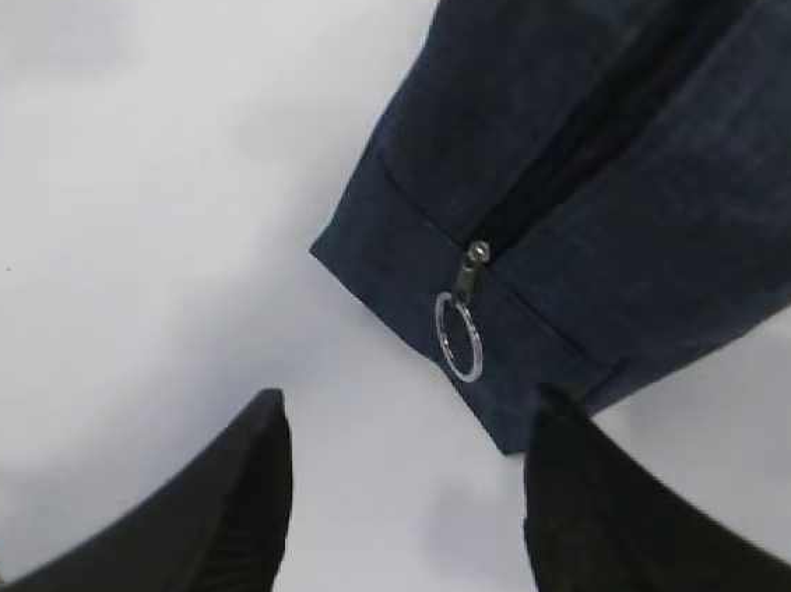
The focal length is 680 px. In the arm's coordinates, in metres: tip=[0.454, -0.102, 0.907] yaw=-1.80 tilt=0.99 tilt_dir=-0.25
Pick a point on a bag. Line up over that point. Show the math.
Bag: pixel (604, 179)
Spot straight below the gripper: (388, 583)
Gap right in the image ≈ 0.048 m
Gap up in the image ≈ 0.060 m
Image right, in the arm's axes = (cos(yaw), sin(yaw)) = (cos(-1.80), sin(-1.80)) = (-0.227, -0.974)
Image up, in the arm's axes = (-sin(yaw), cos(yaw)) = (0.974, -0.227)
Move = gap right * image right + gap up * image up = 0.048 * (-0.227, -0.974) + 0.060 * (0.974, -0.227) = (0.048, -0.060) m
Target = tip + move = (0.454, -0.102) + (0.048, -0.060) = (0.502, -0.162) m
Length of the move = sqrt(0.048^2 + (-0.060)^2) = 0.077 m
Already lined up (within 0.02 m)? 0.077 >= 0.02, so no
